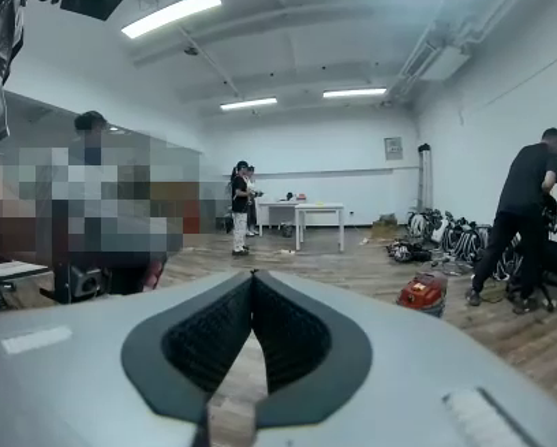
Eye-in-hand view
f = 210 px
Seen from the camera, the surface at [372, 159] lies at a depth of 4.6 m.
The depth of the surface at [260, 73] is 3.4 m.
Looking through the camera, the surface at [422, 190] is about 4.4 m away.
